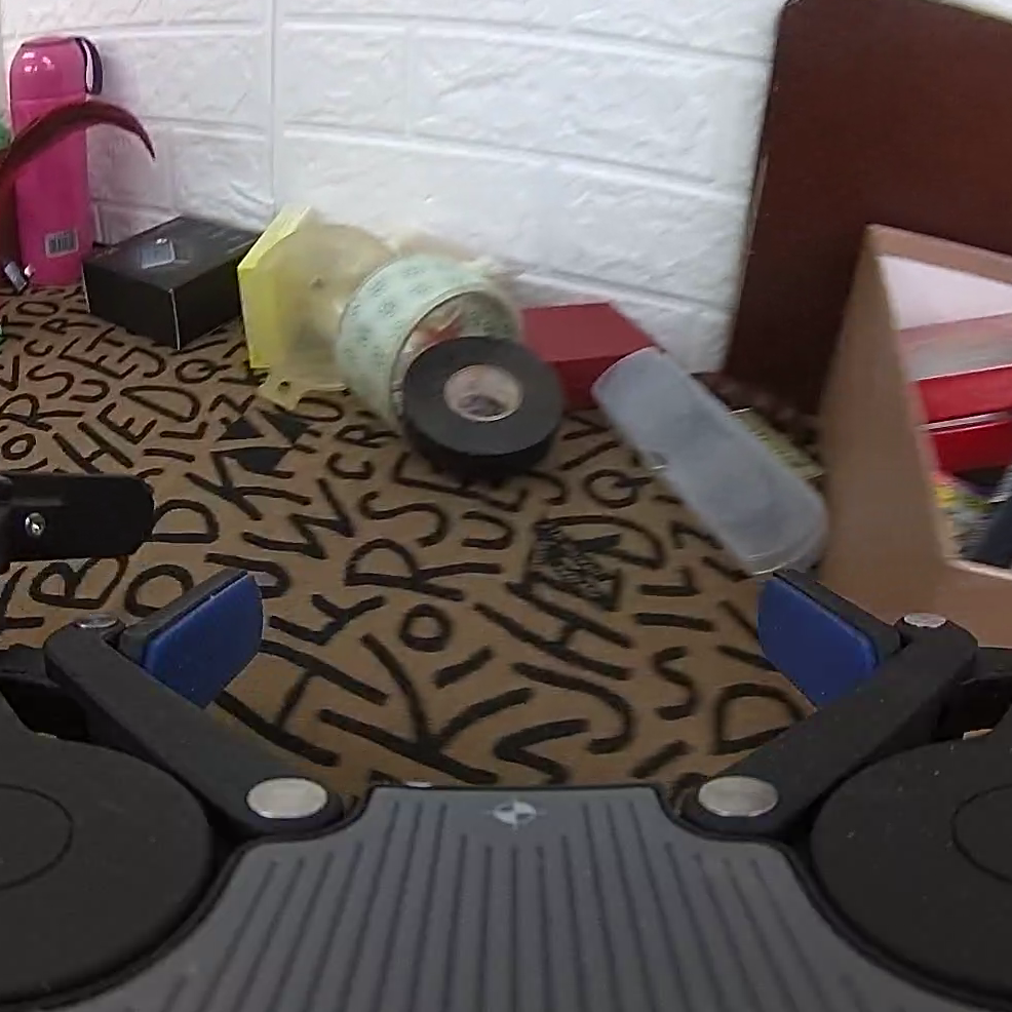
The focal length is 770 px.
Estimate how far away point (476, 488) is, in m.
0.366
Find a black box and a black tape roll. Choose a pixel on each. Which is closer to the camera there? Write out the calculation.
Black box: pixel (165, 283), depth ≈ 44.5 cm
Black tape roll: pixel (479, 399), depth ≈ 37.2 cm
Depths: 37.2 < 44.5
Answer: black tape roll
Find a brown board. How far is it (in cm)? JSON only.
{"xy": [912, 112], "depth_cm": 35.2}
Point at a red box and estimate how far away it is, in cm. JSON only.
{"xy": [576, 340], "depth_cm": 43.4}
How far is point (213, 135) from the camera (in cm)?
52.1
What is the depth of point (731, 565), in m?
0.326
